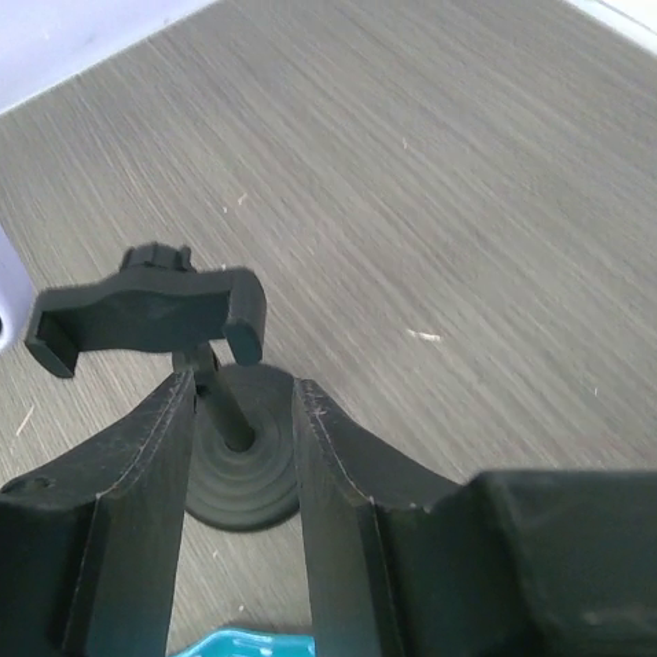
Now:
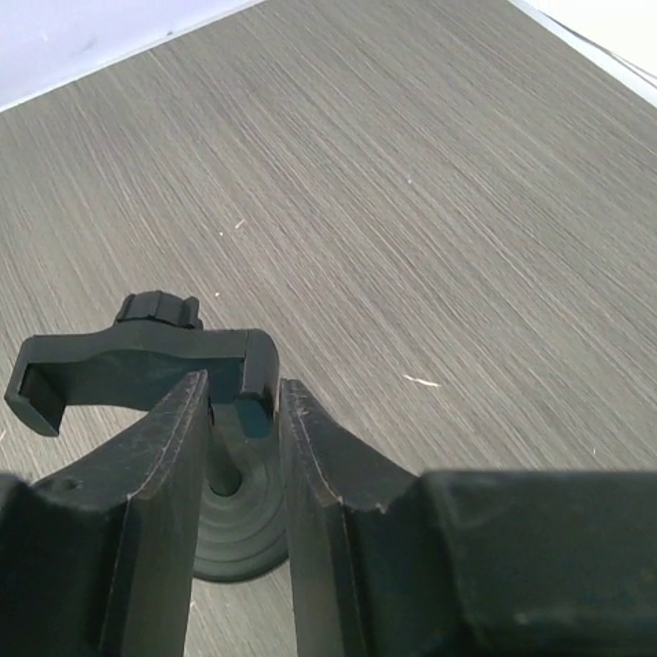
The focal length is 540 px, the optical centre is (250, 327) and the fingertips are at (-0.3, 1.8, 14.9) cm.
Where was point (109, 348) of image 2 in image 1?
[112, 291]
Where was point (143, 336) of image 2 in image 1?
[142, 279]
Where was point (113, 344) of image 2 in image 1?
[116, 288]
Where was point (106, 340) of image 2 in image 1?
[110, 286]
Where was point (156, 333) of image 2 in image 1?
[153, 276]
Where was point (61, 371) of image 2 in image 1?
[72, 320]
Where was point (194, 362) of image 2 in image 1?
[186, 300]
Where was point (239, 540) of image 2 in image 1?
[256, 491]
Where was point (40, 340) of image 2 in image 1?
[52, 291]
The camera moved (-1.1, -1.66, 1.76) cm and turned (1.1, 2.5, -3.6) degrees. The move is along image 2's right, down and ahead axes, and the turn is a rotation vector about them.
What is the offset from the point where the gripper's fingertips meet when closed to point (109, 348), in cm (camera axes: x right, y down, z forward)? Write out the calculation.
Match in image 1: (112, 291)
Lens distortion: small
Without the rotation = (112, 291) rotated by (-1.1, -2.5, 3.6) degrees = (89, 292)
Parallax in y = 292 - 348 = -56 px
Pixels from centre = 292 - 327 = -35 px
Depth = (focal length × move down - pixels from centre × move ahead) / parallax = (540 × (-1.66) - (-35) × 1.76) / (-56) = (-896.4 - (-61.6)) / (-56) = -834.8 / (-56) = 14.9 cm
Right of the camera = (x - centre x) × depth / focal length = (109 - 250) × 14.9 / 540 = -3.9 cm
Down from the camera = (y - centre y) × depth / focal length = (348 - 327) × 14.9 / 540 = 0.6 cm
Offset = (right, down, depth) - fingertips = (-3.9, 0.6, 14.9) - (-0.3, 1.8, 14.9) = (-3.6, -1.2, 0.0) cm
Between the fingers? maybe
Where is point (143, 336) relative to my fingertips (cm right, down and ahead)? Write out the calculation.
Match in image 1: (142, 279)
Lens distortion: small
Without the rotation = (142, 279) rotated by (-1.1, -2.5, 3.6) degrees = (120, 282)
Parallax in y = 282 - 336 = -54 px
Pixels from centre = 282 - 327 = -45 px
Depth = (focal length × move down - pixels from centre × move ahead) / parallax = (540 × (-1.66) - (-45) × 1.76) / (-54) = (-896.4 - (-79.2)) / (-54) = -817.2 / (-54) = 15.1 cm
Right of the camera = (x - centre x) × depth / focal length = (143 - 250) × 15.1 / 540 = -3.0 cm
Down from the camera = (y - centre y) × depth / focal length = (336 - 327) × 15.1 / 540 = 0.3 cm
Offset = (right, down, depth) - fingertips = (-3.0, 0.3, 15.1) - (-0.3, 1.8, 14.9) = (-2.7, -1.5, 0.2) cm
Between the fingers? maybe
